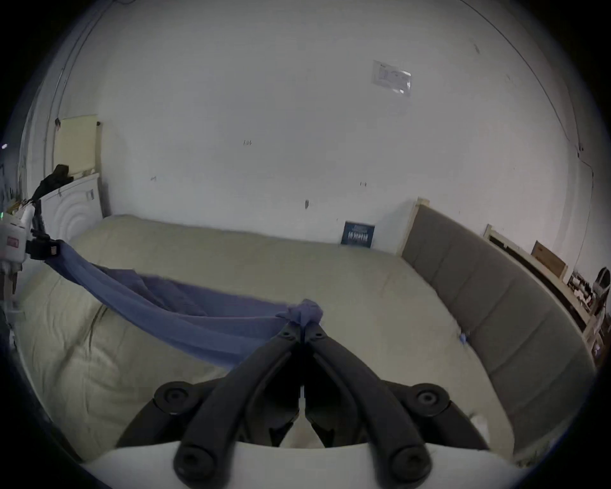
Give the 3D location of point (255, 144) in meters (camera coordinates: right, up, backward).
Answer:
(-0.243, 0.491, -0.771)

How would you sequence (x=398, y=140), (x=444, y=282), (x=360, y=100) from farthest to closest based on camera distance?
(x=398, y=140), (x=360, y=100), (x=444, y=282)

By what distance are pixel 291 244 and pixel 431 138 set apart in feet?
3.214

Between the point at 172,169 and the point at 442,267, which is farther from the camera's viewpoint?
the point at 172,169

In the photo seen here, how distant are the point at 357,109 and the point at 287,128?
35.6 centimetres

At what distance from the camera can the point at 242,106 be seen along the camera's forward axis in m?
0.683

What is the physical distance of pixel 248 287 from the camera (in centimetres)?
53.2

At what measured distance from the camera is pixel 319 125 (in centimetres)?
73.8

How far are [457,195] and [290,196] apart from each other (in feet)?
3.477

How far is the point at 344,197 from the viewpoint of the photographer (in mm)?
895

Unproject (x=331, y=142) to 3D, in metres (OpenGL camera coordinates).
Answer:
(0.123, 0.493, -0.776)

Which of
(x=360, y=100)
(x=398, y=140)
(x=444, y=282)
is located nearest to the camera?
(x=444, y=282)

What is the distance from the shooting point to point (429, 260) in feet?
2.176

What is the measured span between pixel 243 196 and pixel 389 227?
2.696ft

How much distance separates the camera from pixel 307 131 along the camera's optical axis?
751 mm

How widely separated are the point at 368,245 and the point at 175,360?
1.015 m

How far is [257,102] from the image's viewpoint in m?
0.677

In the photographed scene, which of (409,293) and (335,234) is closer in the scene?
(409,293)

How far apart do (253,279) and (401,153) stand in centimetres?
92.6

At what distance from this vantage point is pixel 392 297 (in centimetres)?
56.2

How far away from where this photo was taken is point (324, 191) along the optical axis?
0.882 meters

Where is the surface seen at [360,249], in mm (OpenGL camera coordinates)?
(283, -24, -902)

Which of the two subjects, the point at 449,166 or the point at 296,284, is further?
the point at 449,166
